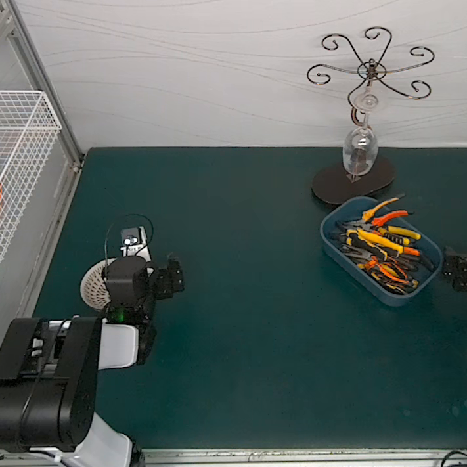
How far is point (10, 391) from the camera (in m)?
0.46
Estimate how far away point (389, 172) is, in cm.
119.6
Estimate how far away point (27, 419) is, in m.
0.45
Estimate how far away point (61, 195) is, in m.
1.21
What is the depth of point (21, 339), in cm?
49.8
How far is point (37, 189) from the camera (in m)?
0.75
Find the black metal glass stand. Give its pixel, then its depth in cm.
(332, 188), 115.2 cm
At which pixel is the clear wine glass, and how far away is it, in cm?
(359, 149), 100.9 cm
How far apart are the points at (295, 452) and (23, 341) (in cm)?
51.8
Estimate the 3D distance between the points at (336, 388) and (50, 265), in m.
0.65
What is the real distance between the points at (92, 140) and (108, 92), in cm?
17.9
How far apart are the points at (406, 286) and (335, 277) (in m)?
0.15
